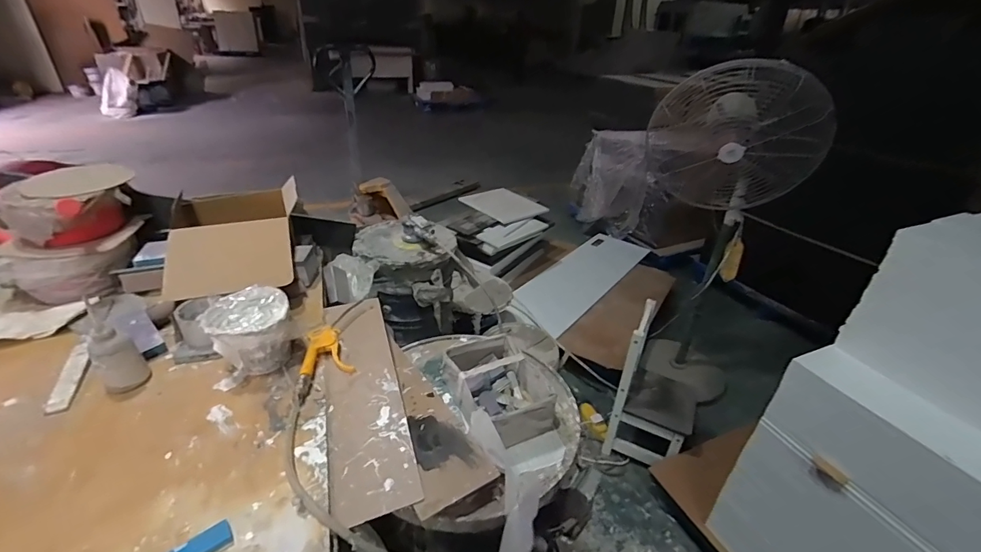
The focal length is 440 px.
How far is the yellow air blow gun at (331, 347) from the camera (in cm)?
79.8
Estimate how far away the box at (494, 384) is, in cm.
75.9
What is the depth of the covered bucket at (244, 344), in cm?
77.3
